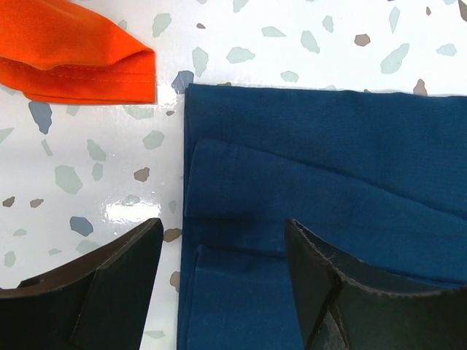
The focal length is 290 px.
How far must you still advance to be level with the navy cloth seen at column 367, row 168? 48 mm or so.
Measure the sideways offset of the navy cloth seen at column 367, row 168 from the jaws. Close to 94 mm to the right.
Camera view: the orange cloth seen at column 66, row 55 left or right of the gripper? Left, no doubt.
